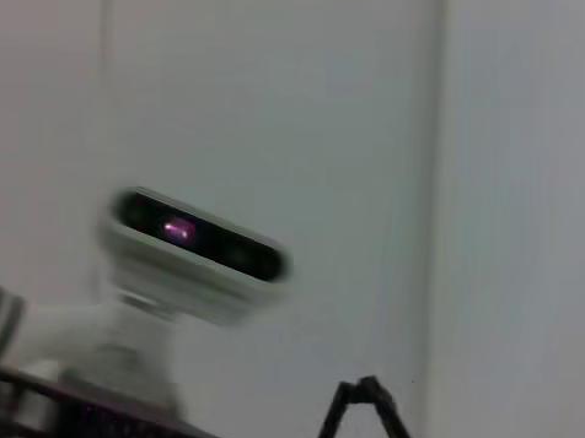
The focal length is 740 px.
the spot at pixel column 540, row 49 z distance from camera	652 mm.
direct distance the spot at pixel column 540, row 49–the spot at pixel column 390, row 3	162 mm.
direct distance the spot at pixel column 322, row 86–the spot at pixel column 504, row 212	209 mm.
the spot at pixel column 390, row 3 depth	742 mm.
